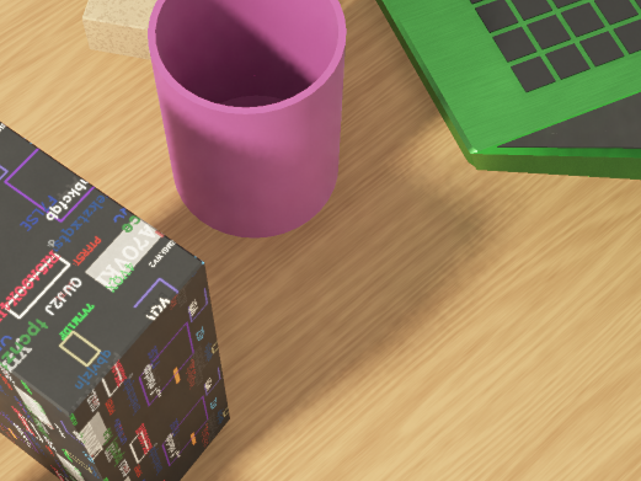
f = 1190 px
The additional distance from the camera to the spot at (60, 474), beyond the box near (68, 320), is 11.6 centimetres.
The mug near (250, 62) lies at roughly 55.1 centimetres from the camera.
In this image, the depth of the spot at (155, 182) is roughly 55.7 centimetres.
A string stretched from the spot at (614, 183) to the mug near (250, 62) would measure 18.0 centimetres.
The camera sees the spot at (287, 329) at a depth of 52.5 centimetres.
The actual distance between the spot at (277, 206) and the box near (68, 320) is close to 17.7 centimetres.
